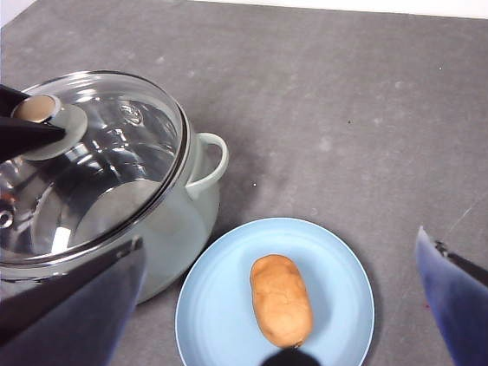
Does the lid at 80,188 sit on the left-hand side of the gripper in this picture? Yes
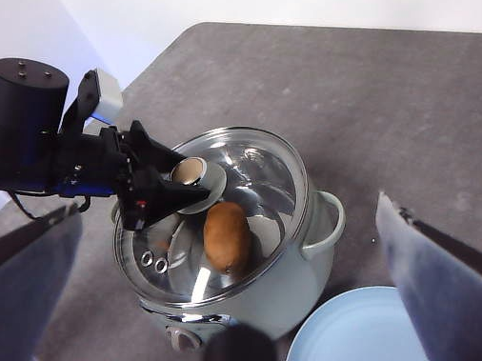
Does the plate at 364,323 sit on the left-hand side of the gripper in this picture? No
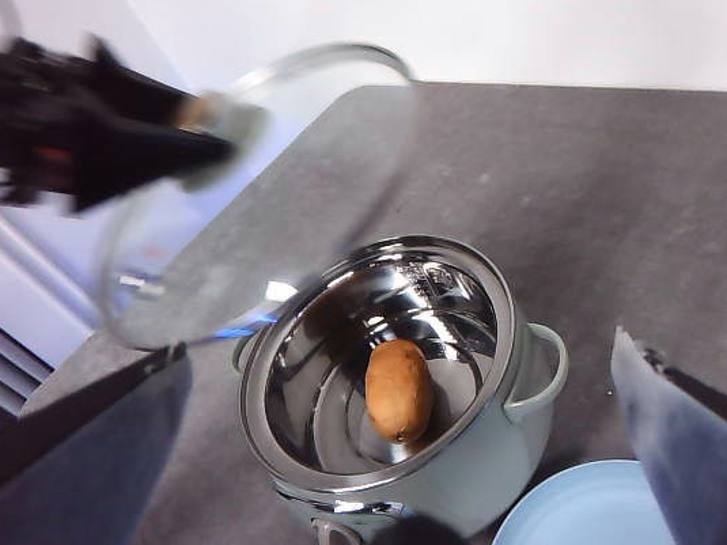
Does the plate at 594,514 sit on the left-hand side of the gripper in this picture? No
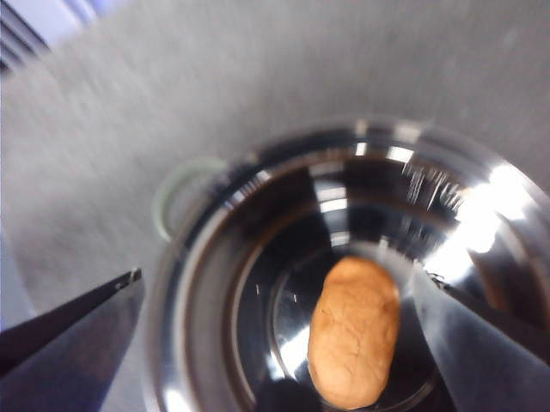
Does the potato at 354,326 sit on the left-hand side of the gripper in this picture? No
